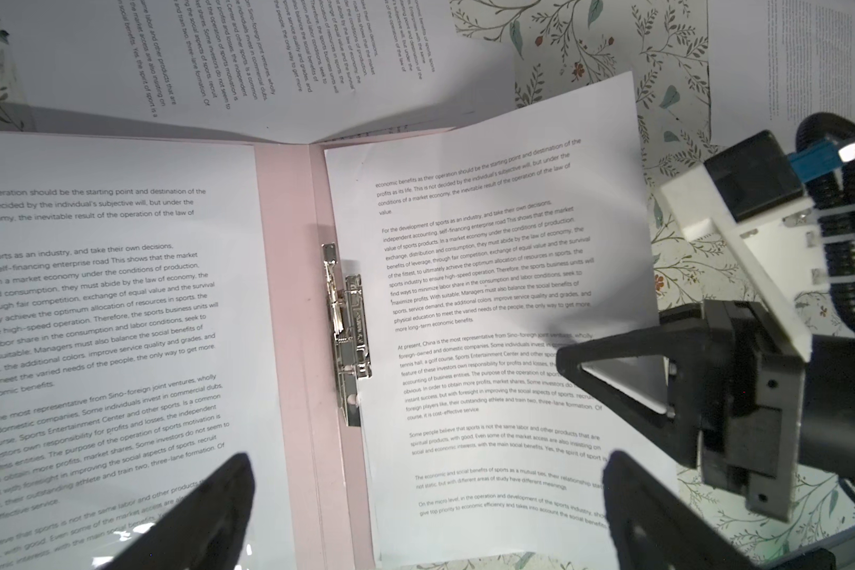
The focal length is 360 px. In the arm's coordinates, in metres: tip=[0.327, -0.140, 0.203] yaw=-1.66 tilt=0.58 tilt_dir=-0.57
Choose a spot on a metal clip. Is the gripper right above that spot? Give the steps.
Metal clip: pixel (351, 351)
Spot straight below the gripper: (352, 351)
Gap right in the picture ~ -0.001 m
Gap up in the picture ~ 0.000 m
Picture right, in the arm's axes = (cos(yaw), sin(yaw)) = (cos(-1.66), sin(-1.66)) = (-0.089, -0.996)
Picture up, in the arm's axes = (-sin(yaw), cos(yaw)) = (0.996, -0.089)
Move = gap right * picture right + gap up * picture up = -0.001 * (-0.089, -0.996) + 0.000 * (0.996, -0.089) = (0.000, 0.001) m
New position = tip + move = (0.327, -0.140) + (0.000, 0.001) = (0.327, -0.139) m
Distance to move = sqrt(0.000**2 + 0.001**2) = 0.001 m
Lined up (within 0.02 m)? 0.001 < 0.02, so yes
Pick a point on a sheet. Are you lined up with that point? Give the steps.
Sheet: pixel (492, 226)
Spot straight below the gripper: (352, 351)
Gap right in the picture ~ 0.101 m
Gap up in the picture ~ 0.088 m
Picture right, in the arm's axes = (cos(yaw), sin(yaw)) = (cos(-1.66), sin(-1.66)) = (-0.089, -0.996)
Picture up, in the arm's axes = (-sin(yaw), cos(yaw)) = (0.996, -0.089)
Move = gap right * picture right + gap up * picture up = 0.101 * (-0.089, -0.996) + 0.088 * (0.996, -0.089) = (0.079, -0.108) m
New position = tip + move = (0.327, -0.140) + (0.079, -0.108) = (0.406, -0.248) m
Distance to move = sqrt(0.079**2 + (-0.108)**2) = 0.134 m
Lined up (within 0.02 m)? 0.134 >= 0.02, so no
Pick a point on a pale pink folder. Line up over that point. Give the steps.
Pale pink folder: pixel (327, 476)
Spot straight below the gripper: (352, 351)
Gap right in the picture ~ -0.018 m
Gap up in the picture ~ -0.087 m
Picture right, in the arm's axes = (cos(yaw), sin(yaw)) = (cos(-1.66), sin(-1.66)) = (-0.089, -0.996)
Picture up, in the arm's axes = (-sin(yaw), cos(yaw)) = (0.996, -0.089)
Move = gap right * picture right + gap up * picture up = -0.018 * (-0.089, -0.996) + (-0.087) * (0.996, -0.089) = (-0.085, 0.026) m
New position = tip + move = (0.327, -0.140) + (-0.085, 0.026) = (0.242, -0.114) m
Distance to move = sqrt((-0.085)**2 + 0.026**2) = 0.089 m
Lined up before moving (within 0.02 m)? 0.089 >= 0.02, so no
